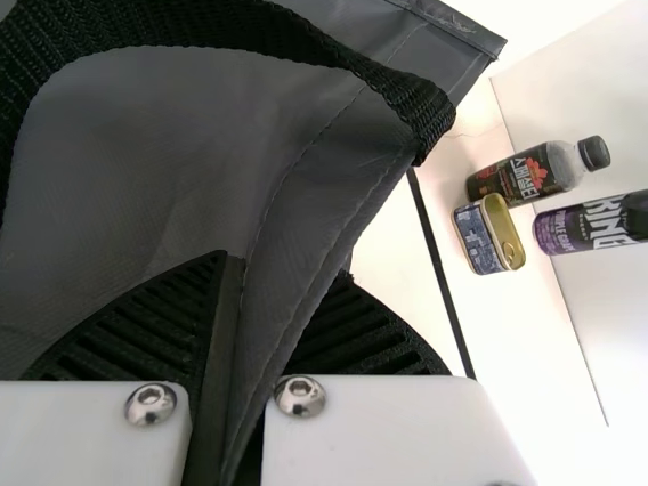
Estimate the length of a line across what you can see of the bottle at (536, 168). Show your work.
Actual span ≈ 6.2 cm
Opposite edges: (530, 148), (545, 196)
Apparent span = √((545 - 530)² + (196 - 148)²) = 50 px
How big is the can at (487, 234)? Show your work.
Actual span ≈ 9.0 cm
Opposite edges: (475, 202), (502, 271)
Apparent span = √((502 - 475)² + (271 - 202)²) = 74 px
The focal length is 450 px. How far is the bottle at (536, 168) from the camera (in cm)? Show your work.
Depth = focal length · actual span / apparent span = 450 · 6.2 / 50 = 55.8 cm
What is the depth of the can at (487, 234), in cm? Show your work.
Depth = focal length · actual span / apparent span = 450 · 9.0 / 74 = 54.7 cm
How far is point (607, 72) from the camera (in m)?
0.62
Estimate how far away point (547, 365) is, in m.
0.61
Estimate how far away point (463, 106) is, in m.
0.68
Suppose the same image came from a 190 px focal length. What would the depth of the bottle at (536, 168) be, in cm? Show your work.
Depth = focal length · actual span / apparent span = 190 · 6.2 / 50 = 23.6 cm
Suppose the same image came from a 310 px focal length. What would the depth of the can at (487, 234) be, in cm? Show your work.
Depth = focal length · actual span / apparent span = 310 · 9.0 / 74 = 37.7 cm
